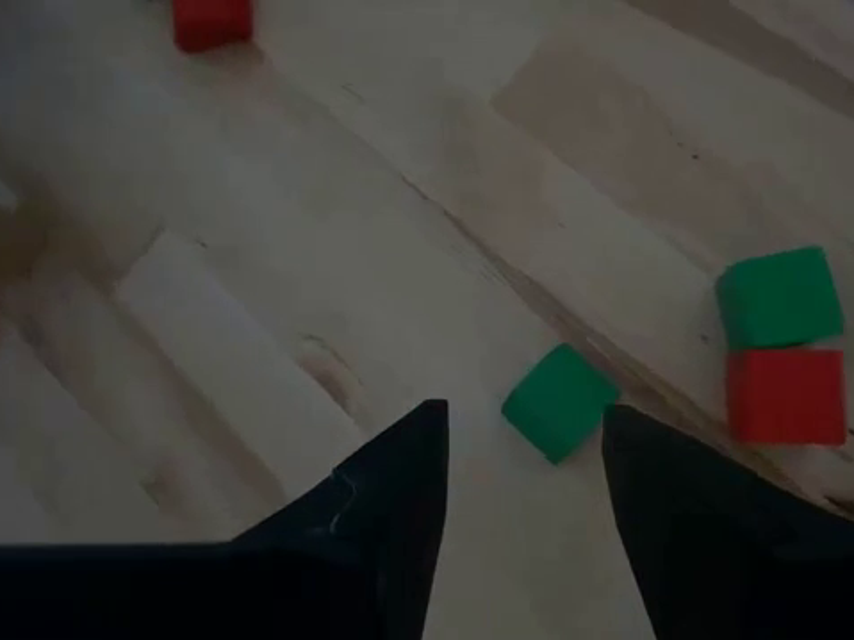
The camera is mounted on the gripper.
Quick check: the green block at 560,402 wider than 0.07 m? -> No.
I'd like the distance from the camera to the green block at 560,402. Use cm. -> 21.3 cm.
